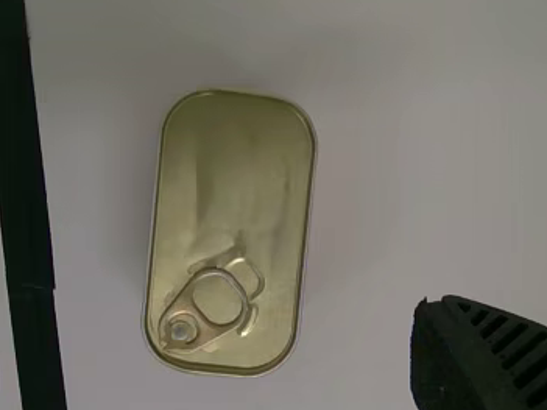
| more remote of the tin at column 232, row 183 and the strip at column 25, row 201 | the strip |
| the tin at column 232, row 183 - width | 55 millimetres |
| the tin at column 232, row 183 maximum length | 100 millimetres |
